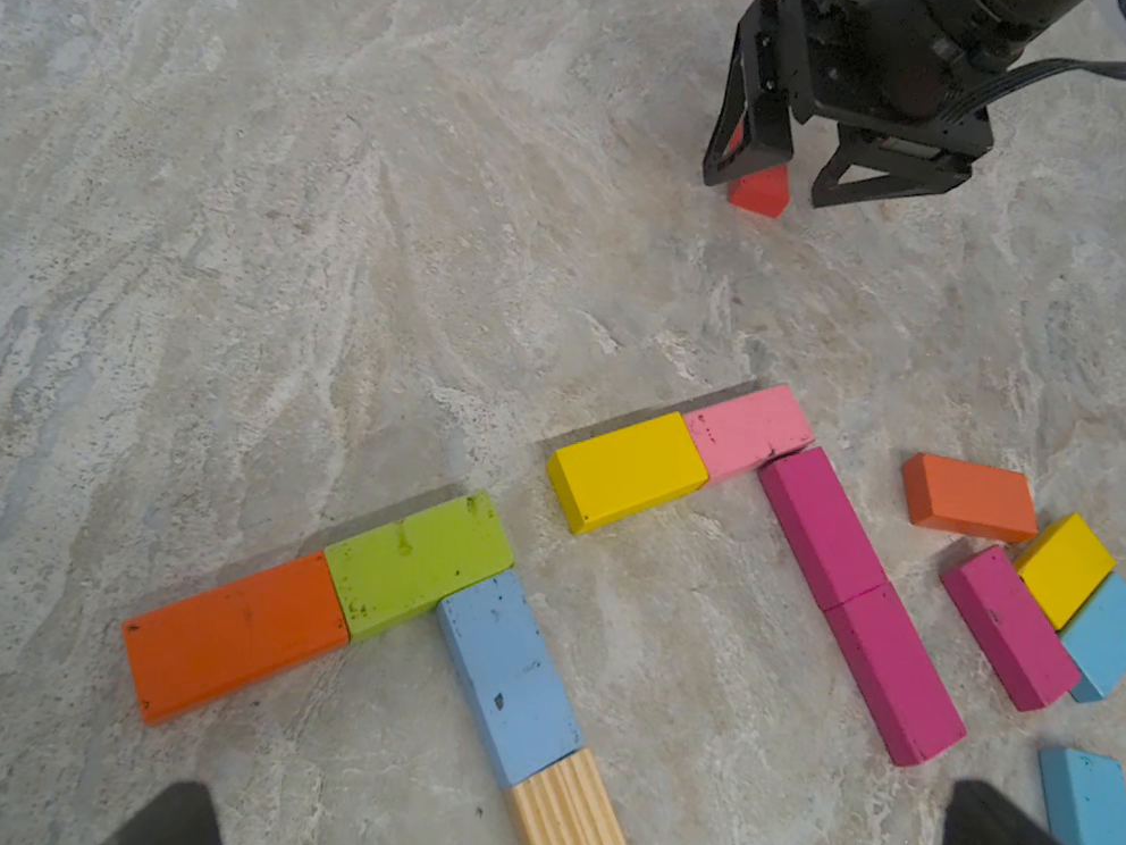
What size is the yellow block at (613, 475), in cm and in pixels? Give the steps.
True size ≈ 6.0 cm
Opposite edges: (558, 496), (694, 446)
Apparent size = sqrt((694 - 558)^2 + (496 - 446)^2) = 145 px
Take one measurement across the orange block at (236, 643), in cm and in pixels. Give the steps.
True size ≈ 2.9 cm
Opposite edges: (214, 589), (252, 682)
Apparent size = sqrt((252 - 214)^2 + (682 - 589)^2) = 100 px
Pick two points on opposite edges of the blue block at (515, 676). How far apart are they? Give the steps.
True size ≈ 2.9 cm
Opposite edges: (465, 696), (552, 663)
Apparent size = sqrt((552 - 465)^2 + (696 - 663)^2) = 93 px
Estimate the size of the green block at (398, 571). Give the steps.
True size ≈ 5.7 cm
Opposite edges: (337, 595), (504, 532)
Apparent size = sqrt((504 - 337)^2 + (595 - 532)^2) = 178 px
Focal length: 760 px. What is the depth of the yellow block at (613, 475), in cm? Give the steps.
Distance = focal length * true size / apparent size = 760 * 6.0 / 145 = 31.4 cm
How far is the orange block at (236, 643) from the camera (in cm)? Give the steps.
Distance = focal length * true size / apparent size = 760 * 2.9 / 100 = 22.0 cm
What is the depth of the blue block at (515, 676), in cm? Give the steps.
Distance = focal length * true size / apparent size = 760 * 2.9 / 93 = 23.7 cm
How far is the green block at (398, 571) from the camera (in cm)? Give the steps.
Distance = focal length * true size / apparent size = 760 * 5.7 / 178 = 24.3 cm
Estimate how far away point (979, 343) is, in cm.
41.0
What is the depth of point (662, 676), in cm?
27.9
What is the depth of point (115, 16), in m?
0.34
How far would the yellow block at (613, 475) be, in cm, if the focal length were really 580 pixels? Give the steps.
Distance = focal length * true size / apparent size = 580 * 6.0 / 145 = 24.0 cm
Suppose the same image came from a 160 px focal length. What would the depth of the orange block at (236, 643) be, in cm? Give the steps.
Distance = focal length * true size / apparent size = 160 * 2.9 / 100 = 4.6 cm
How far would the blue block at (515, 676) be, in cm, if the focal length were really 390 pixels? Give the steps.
Distance = focal length * true size / apparent size = 390 * 2.9 / 93 = 12.2 cm
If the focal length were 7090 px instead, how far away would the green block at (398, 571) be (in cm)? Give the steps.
Distance = focal length * true size / apparent size = 7090 * 5.7 / 178 = 227.0 cm
